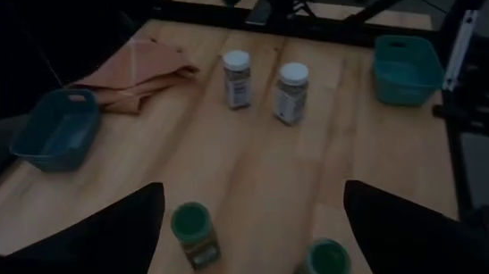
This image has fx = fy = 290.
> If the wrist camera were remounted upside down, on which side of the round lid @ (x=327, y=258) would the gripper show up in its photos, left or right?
right
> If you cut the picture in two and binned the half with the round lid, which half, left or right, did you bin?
right
